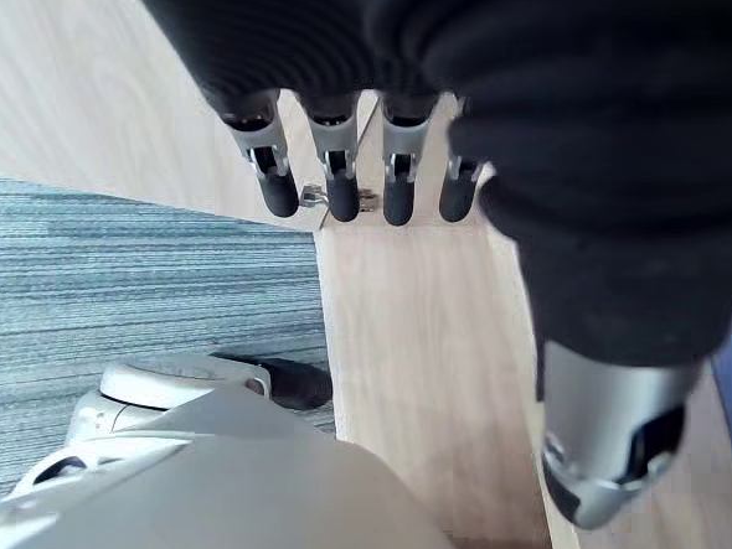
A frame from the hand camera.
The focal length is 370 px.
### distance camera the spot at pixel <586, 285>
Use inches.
1.9 in

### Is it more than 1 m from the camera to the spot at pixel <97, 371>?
Nope

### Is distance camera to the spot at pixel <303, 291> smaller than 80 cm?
Yep

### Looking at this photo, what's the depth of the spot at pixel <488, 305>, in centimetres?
63.2 cm

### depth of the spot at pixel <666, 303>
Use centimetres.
4.6 cm

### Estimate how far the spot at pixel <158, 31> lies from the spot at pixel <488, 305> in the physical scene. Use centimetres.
54.9 cm

